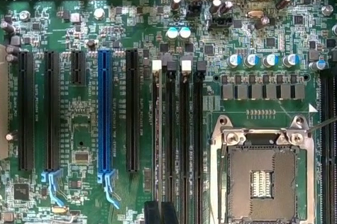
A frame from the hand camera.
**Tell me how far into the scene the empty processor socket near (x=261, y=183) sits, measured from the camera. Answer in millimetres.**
207 mm

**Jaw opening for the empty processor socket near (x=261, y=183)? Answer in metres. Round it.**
0.05 m

